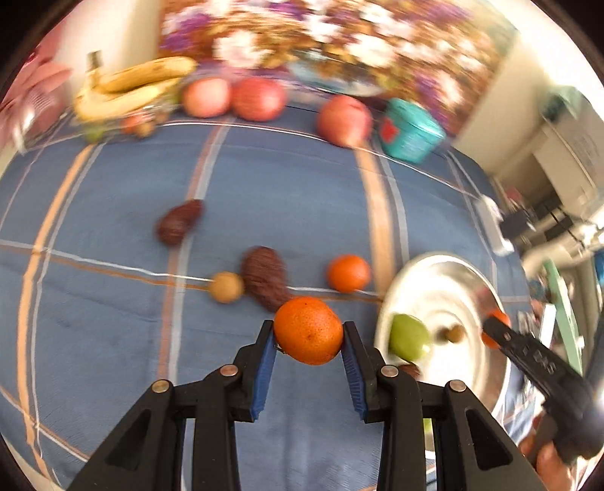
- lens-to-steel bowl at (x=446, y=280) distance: 25 cm
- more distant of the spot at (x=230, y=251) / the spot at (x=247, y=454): The spot at (x=230, y=251)
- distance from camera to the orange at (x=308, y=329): 10 cm
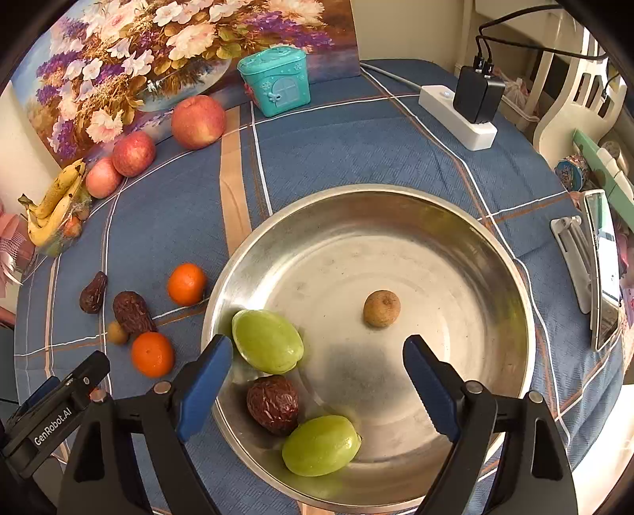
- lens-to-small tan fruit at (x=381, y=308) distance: 15 cm
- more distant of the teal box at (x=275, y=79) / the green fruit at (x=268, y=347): The teal box
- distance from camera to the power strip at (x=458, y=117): 20 cm
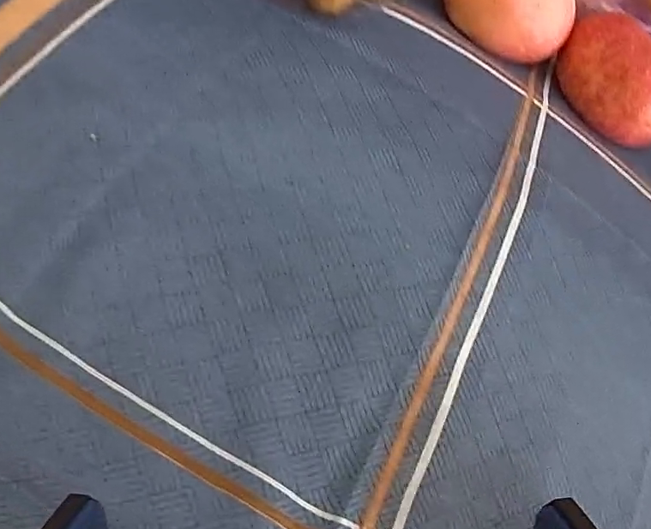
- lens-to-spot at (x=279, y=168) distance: 19 cm
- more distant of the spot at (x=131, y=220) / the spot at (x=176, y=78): The spot at (x=176, y=78)
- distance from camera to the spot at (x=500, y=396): 17 cm
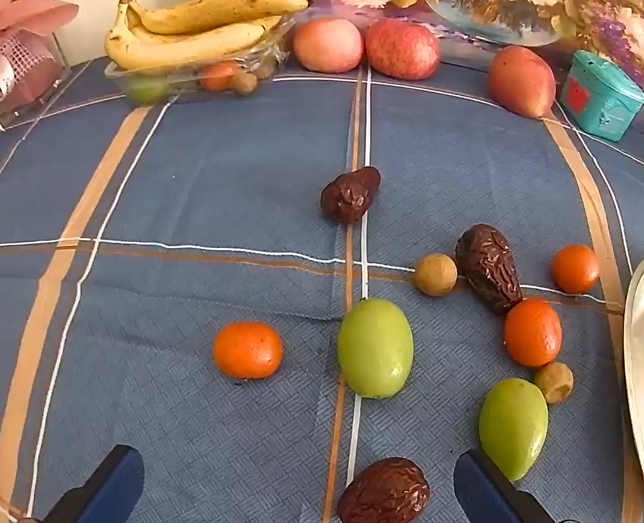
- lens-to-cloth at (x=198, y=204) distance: 27 cm
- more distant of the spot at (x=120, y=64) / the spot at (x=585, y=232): The spot at (x=120, y=64)
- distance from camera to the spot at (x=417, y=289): 23 cm
